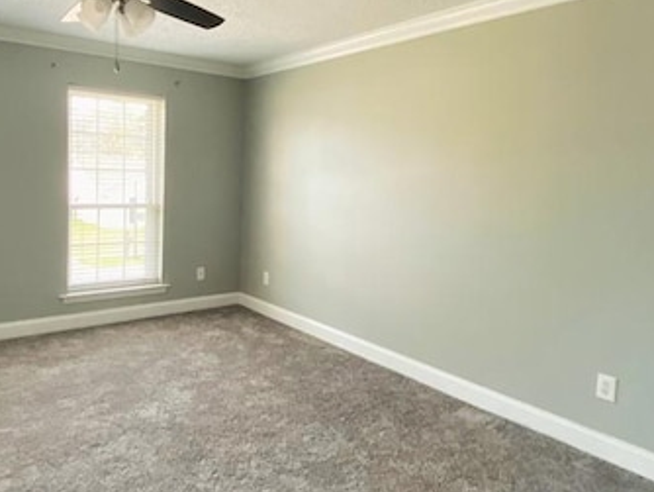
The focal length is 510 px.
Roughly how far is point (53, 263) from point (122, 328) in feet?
2.59

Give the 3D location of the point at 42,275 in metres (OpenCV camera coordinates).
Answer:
(-2.31, 0.24, 3.85)

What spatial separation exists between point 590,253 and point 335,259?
1.81 m

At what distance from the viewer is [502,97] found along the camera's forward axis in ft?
10.3

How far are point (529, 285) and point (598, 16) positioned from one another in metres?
1.42

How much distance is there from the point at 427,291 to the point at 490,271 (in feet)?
1.52

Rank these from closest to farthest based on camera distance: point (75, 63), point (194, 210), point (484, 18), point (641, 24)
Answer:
point (641, 24) < point (484, 18) < point (75, 63) < point (194, 210)

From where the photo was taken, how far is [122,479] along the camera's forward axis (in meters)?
2.22

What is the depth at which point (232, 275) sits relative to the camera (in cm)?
513

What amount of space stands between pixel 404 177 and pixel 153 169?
7.43 ft

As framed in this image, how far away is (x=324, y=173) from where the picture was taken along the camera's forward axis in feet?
13.9

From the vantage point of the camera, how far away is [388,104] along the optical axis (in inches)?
147

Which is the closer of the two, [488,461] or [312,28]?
[488,461]

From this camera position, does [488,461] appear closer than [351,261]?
Yes

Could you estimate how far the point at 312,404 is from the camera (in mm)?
3138

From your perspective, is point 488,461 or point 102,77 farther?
point 102,77

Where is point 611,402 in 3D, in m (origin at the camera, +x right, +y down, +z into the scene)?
(1.36, 0.76, 2.89)

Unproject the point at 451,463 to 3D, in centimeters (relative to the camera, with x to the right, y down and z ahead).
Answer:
(56, 103, 268)

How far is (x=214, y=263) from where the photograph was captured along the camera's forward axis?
4.97 meters

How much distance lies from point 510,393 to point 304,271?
184 centimetres

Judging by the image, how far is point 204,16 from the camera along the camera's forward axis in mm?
2225

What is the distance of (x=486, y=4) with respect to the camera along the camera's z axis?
10.1 ft

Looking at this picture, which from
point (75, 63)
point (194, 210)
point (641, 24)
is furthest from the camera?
point (194, 210)
